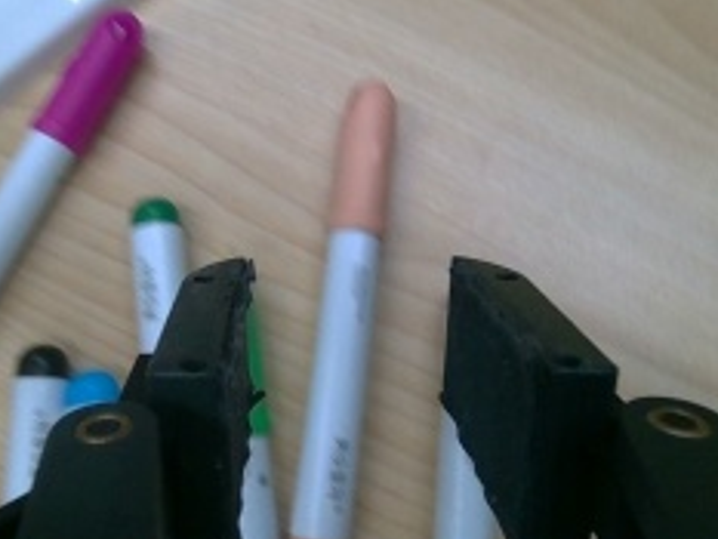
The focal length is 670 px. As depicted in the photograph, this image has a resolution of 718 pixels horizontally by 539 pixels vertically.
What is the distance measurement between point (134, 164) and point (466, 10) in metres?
0.117

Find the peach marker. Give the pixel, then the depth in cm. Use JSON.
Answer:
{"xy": [346, 343], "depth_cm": 17.9}

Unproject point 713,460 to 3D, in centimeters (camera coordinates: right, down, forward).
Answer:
(3.4, 1.8, 6.8)

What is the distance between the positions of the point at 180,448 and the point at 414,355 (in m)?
0.123

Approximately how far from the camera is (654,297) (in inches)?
7.79

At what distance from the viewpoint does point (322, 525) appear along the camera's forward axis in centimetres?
16.8

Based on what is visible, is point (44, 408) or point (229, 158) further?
point (229, 158)

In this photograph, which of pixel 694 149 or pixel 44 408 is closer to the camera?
pixel 44 408

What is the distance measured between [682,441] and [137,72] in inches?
7.55

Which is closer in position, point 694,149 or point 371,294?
point 371,294

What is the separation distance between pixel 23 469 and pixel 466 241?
137mm

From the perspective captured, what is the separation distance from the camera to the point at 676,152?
0.684 ft

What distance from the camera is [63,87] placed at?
0.627 feet

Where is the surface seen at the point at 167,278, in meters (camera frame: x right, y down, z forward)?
(-0.053, 0.003, 0.180)

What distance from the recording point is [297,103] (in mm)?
209

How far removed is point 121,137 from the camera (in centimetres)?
20.4

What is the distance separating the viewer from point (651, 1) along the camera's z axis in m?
0.220

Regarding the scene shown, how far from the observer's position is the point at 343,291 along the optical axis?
0.596ft
